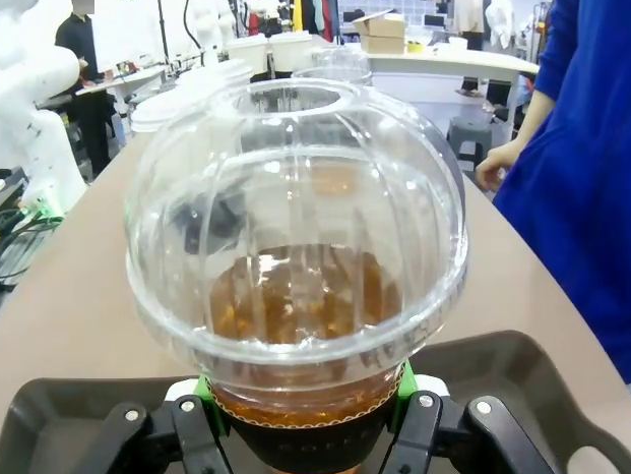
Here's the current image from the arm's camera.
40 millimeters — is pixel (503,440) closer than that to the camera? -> no
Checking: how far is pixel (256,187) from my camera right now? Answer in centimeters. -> 8.4 centimeters
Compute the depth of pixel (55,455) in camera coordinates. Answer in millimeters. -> 177 millimeters
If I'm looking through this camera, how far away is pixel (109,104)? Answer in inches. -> 105.5 inches
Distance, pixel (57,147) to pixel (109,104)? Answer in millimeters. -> 2514 millimeters
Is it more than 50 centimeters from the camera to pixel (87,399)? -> no
